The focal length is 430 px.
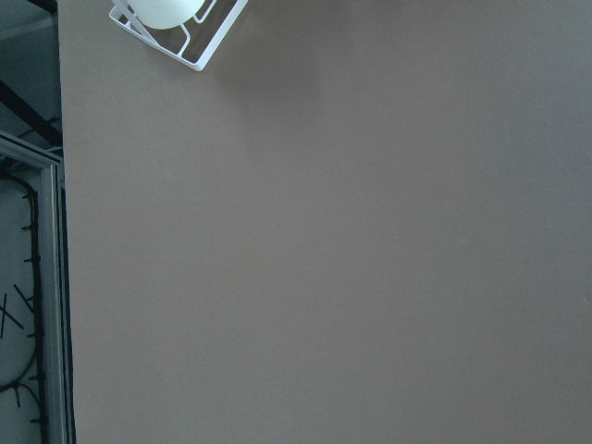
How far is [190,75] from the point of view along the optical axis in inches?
18.61

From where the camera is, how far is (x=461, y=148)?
1.332 ft

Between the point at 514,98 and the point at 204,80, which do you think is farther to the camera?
the point at 204,80

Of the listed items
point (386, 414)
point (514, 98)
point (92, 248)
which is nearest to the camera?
point (386, 414)

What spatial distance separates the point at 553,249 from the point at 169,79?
0.421 m

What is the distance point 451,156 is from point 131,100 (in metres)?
0.347

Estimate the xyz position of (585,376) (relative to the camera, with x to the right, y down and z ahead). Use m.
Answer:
(0.241, 0.126, 0.357)

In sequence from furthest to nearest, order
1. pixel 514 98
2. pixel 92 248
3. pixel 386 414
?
1. pixel 92 248
2. pixel 514 98
3. pixel 386 414

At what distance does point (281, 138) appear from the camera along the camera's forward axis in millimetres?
441

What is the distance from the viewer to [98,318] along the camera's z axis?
445mm

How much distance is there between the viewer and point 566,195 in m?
0.383

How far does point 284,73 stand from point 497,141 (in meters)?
0.222

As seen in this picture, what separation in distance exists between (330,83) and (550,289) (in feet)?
0.925

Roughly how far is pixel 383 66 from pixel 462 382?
1.011ft

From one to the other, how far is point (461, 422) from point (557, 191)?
0.221 m

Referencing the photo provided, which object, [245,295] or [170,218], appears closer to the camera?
[245,295]

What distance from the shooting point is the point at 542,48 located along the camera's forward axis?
40.8cm

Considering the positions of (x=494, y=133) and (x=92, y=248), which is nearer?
(x=494, y=133)

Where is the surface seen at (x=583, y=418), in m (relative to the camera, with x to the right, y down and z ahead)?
(0.236, 0.160, 0.352)

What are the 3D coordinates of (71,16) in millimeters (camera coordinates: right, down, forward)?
(-271, -252, 517)

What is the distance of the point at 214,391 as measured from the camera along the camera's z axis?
41.0 centimetres

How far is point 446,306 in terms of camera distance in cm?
38.5

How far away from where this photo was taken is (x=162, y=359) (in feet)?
1.394
